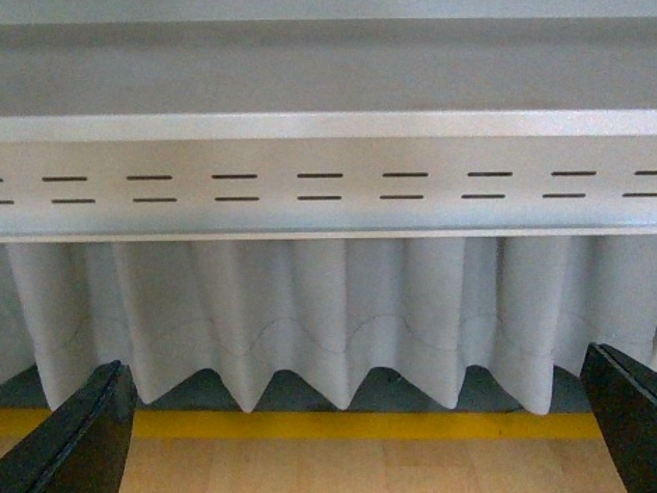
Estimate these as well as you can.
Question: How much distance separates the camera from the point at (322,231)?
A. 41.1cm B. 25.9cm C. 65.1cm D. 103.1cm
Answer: C

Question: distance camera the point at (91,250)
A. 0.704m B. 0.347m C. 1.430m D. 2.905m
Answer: A

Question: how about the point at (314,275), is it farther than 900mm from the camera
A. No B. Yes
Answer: A

